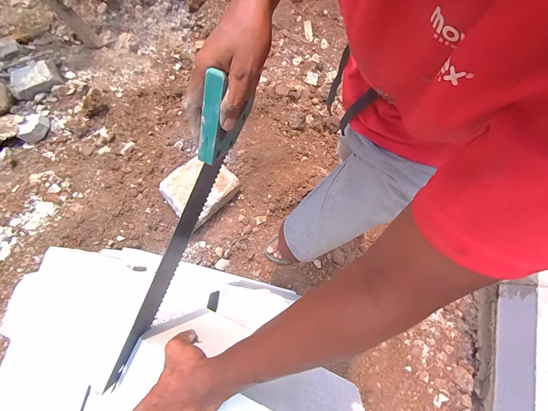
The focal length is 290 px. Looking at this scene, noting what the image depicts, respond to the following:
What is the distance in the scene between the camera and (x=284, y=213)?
108.7cm

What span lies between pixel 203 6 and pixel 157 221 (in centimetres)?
120.8

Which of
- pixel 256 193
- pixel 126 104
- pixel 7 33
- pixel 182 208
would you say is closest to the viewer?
pixel 182 208

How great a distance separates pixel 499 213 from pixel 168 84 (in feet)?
4.887

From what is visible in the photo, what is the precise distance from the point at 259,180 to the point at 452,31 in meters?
0.939

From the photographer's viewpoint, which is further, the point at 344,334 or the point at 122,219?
the point at 122,219

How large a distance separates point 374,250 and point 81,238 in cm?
101.9

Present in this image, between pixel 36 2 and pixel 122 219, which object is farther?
pixel 36 2

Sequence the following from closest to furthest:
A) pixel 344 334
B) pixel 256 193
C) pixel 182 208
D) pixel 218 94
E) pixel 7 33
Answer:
pixel 344 334
pixel 218 94
pixel 182 208
pixel 256 193
pixel 7 33

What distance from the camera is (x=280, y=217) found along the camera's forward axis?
3.540 feet

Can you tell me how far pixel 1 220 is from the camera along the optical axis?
3.037 ft

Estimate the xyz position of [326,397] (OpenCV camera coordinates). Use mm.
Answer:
(88, 322, 485)

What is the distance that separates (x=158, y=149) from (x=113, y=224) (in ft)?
1.069

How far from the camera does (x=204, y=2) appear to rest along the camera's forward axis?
152.1 centimetres

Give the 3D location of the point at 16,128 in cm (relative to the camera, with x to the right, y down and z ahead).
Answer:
(-104.3, -31.1, 116.8)

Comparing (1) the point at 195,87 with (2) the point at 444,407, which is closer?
(1) the point at 195,87

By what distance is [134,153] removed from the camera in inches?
44.73

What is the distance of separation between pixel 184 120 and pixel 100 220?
49.9 centimetres

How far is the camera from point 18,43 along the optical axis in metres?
1.437

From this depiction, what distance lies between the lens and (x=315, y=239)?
570mm

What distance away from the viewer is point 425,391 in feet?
3.702

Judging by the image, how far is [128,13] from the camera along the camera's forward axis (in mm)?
1570

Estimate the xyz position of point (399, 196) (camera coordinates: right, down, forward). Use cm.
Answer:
(22.2, -1.7, 51.1)
